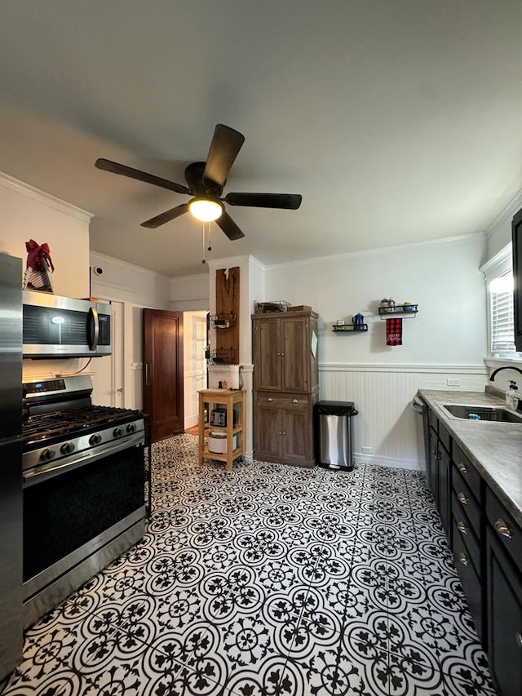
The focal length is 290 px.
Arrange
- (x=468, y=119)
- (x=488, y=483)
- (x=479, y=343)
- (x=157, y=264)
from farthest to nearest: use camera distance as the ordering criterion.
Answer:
(x=157, y=264) → (x=479, y=343) → (x=468, y=119) → (x=488, y=483)

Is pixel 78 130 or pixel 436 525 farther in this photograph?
pixel 436 525

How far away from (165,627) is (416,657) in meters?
1.24

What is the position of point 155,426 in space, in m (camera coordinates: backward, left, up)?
(-4.47, 1.64, -1.21)

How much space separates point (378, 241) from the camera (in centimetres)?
337

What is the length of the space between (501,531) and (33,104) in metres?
2.78

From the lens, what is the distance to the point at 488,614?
1.18 m

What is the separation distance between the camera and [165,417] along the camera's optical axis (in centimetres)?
472

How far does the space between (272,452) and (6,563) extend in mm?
2794

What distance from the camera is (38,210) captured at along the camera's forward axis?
225cm

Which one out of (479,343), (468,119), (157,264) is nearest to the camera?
(468,119)

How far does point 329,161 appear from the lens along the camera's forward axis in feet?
6.33

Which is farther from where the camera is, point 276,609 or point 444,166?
point 444,166

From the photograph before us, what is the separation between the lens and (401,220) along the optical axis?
284 cm

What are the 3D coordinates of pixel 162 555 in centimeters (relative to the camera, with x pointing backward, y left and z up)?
(-203, 69, -146)

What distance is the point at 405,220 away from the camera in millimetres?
2846

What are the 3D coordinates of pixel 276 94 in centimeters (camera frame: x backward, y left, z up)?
(-143, -7, 126)

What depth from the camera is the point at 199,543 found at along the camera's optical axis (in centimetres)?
216

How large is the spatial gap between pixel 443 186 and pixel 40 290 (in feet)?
10.2

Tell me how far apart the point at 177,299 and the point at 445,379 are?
4238 mm

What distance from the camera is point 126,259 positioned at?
13.4 ft

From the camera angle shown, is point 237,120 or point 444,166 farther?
point 444,166

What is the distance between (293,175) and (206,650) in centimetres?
283
